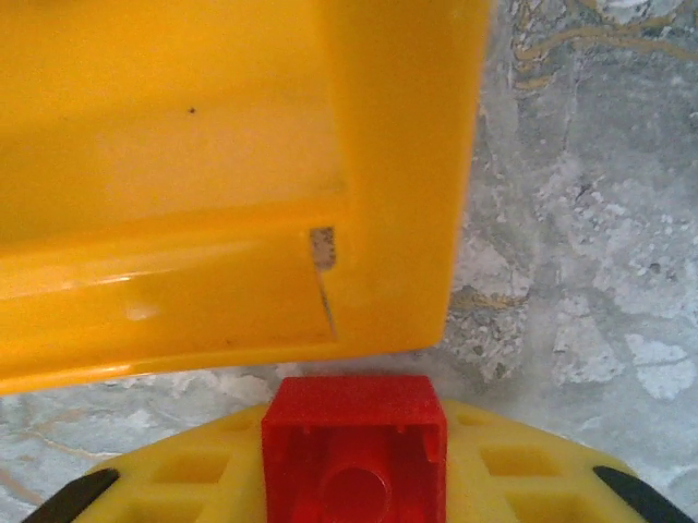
distance from camera to the spot at pixel (37,412)? No need to be exact. About 10 cm
Range to the spot at pixel (670,74)? No need to be exact. About 8 cm
Give me the direct distance from the spot at pixel (136,252) to the spot at pixel (283,475). No need to be exact. About 5 cm
closer one? the spot at pixel (136,252) / the spot at pixel (653,235) The spot at pixel (136,252)
What's the depth to the spot at pixel (476,392)? No need to be exact. About 10 cm
Is the spot at pixel (357,376) in excess of 6 cm from the lens? Yes or no? Yes
